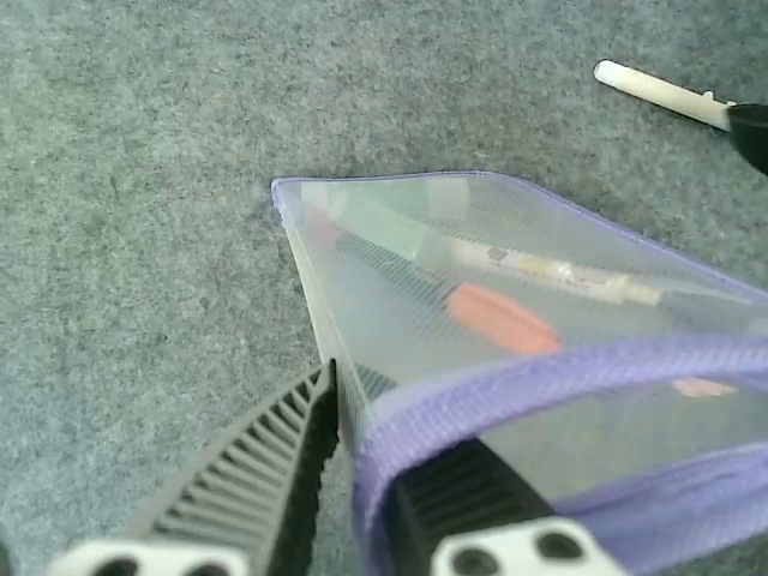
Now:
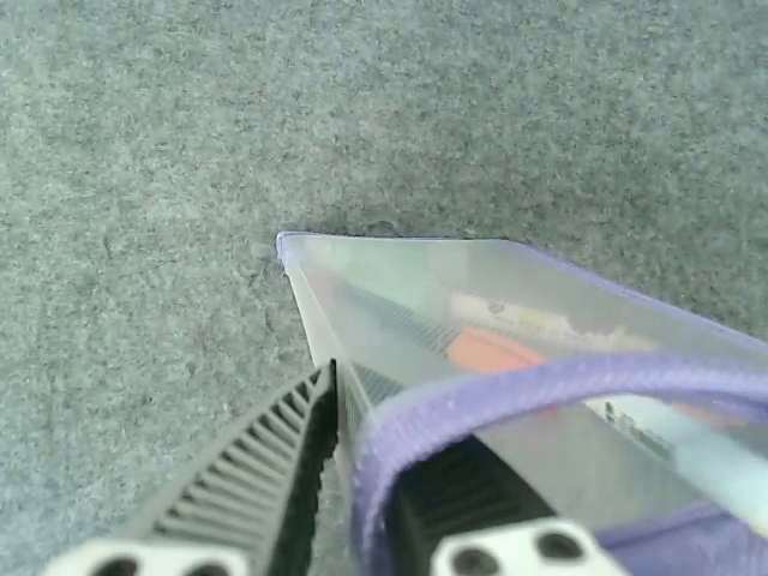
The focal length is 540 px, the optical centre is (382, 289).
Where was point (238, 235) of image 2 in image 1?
[245, 169]
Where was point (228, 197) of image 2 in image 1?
[233, 132]
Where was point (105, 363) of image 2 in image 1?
[117, 302]
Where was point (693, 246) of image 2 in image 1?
[711, 159]
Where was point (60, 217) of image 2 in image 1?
[66, 159]
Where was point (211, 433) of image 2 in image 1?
[229, 371]
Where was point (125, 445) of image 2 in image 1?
[142, 386]
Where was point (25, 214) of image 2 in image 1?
[31, 157]
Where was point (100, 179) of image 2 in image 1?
[104, 119]
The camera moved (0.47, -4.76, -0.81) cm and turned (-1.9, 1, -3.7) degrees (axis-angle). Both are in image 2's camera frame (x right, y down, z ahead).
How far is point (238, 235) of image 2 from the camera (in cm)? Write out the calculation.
In image 1: (245, 169)
Lens distortion: small
Corrected for the turn = (245, 169) rotated by (1.9, -1, 3.7) degrees = (242, 140)
Shift in y = 140 − 235 = -95 px
Pixels from centre = 140 − 289 = -149 px
Depth = (focal length × move down − pixels from centre × move ahead) ÷ shift = (540 × (-4.76) − (-149) × (-0.81)) ÷ (-95) = (-2570.4 − 120.69) ÷ (-95) = -2691.09 ÷ (-95) = 28.3 cm
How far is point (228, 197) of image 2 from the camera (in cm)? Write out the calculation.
In image 1: (233, 132)
Lens distortion: small
Corrected for the turn = (233, 132) rotated by (1.9, -1, 3.7) degrees = (232, 102)
Shift in y = 102 − 197 = -95 px
Pixels from centre = 102 − 289 = -187 px
Depth = (focal length × move down − pixels from centre × move ahead) ÷ shift = (540 × (-4.76) − (-187) × (-0.81)) ÷ (-95) = (-2570.4 − 151.47) ÷ (-95) = -2721.87 ÷ (-95) = 28.7 cm
